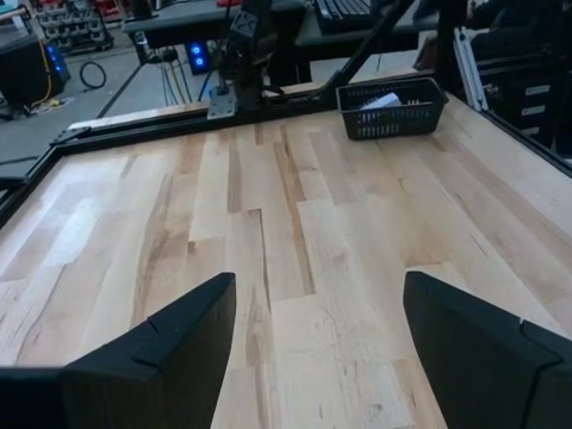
(1) depth from camera for the point at (168, 298)
[A] 8.9 inches [B] 24.3 inches [C] 14.7 inches [D] 40.3 inches
Solution: [C]
(2) What's the depth of the black ribbed tray at (391, 107) in this frame?
[A] 44.2 inches [B] 21.8 inches
Solution: [B]
(3) Say the depth of the point at (171, 397).
[A] 0.6 inches [B] 0.9 inches [C] 1.5 inches [D] 2.4 inches
Solution: [D]
(4) For this image, determine the depth of the point at (50, 134).
[A] 191.0 inches [B] 401.8 inches [C] 277.0 inches [D] 131.7 inches
Solution: [D]
(5) Please tell me whether the point at (489, 343) or the point at (0, 241) is farther from the camera.
[A] the point at (0, 241) [B] the point at (489, 343)
Solution: [A]
(6) I need the actual distance from the point at (489, 343) to the black ribbed tray at (391, 107), not the on-screen one.
[A] 20.9 inches [B] 11.8 inches
Solution: [A]
